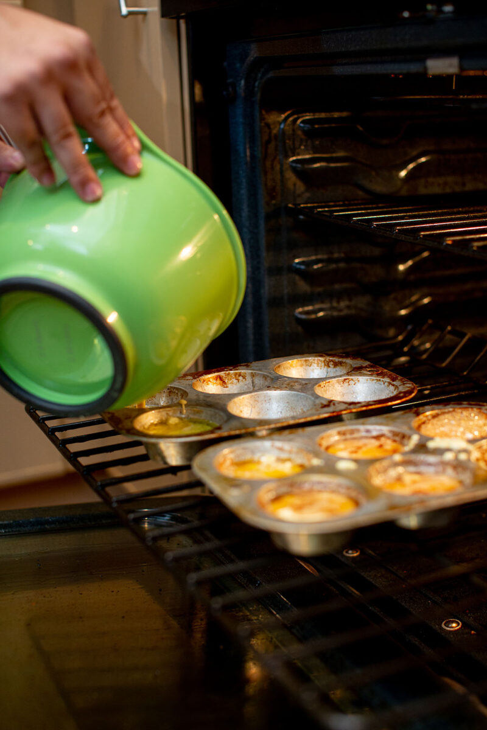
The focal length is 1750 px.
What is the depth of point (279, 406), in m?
1.363
